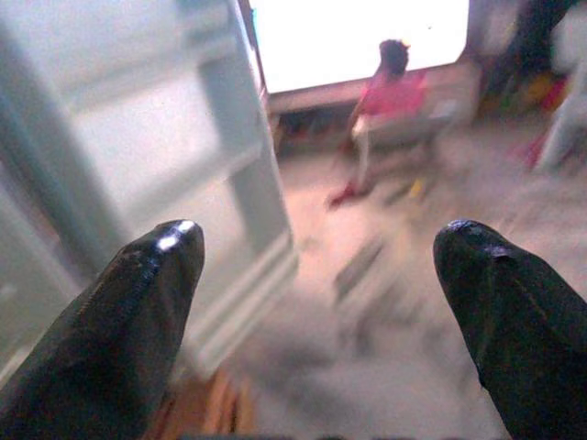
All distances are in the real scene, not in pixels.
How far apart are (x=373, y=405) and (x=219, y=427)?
35.9cm

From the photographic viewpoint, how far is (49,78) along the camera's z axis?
1.486 ft

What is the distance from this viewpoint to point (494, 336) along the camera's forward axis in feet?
0.243

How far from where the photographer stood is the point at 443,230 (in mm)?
103

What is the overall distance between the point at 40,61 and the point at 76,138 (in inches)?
3.78

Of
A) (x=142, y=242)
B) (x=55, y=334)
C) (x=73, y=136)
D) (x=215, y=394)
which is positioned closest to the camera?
(x=55, y=334)

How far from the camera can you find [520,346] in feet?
0.220

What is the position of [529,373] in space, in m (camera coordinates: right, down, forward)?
(0.041, 0.027, 0.066)

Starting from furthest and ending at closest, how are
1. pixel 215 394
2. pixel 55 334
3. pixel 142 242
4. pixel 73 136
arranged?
1. pixel 215 394
2. pixel 73 136
3. pixel 142 242
4. pixel 55 334

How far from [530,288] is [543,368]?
0.013 meters

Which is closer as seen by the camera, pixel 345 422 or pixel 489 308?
pixel 489 308

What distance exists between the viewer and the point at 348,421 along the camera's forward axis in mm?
869

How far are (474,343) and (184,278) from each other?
67 mm

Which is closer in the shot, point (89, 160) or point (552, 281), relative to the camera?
point (552, 281)

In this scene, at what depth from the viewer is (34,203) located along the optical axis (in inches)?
20.47

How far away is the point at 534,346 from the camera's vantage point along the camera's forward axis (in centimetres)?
6.4

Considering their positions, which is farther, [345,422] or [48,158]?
[345,422]

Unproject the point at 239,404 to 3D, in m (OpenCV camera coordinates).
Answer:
(-0.133, 0.431, 0.885)

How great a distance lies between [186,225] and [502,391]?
8.0 centimetres

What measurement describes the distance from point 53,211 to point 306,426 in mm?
708

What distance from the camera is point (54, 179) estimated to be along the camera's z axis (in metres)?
0.511

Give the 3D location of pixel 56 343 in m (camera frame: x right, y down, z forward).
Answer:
(-0.038, 0.019, 0.059)

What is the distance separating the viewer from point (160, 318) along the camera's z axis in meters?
0.074
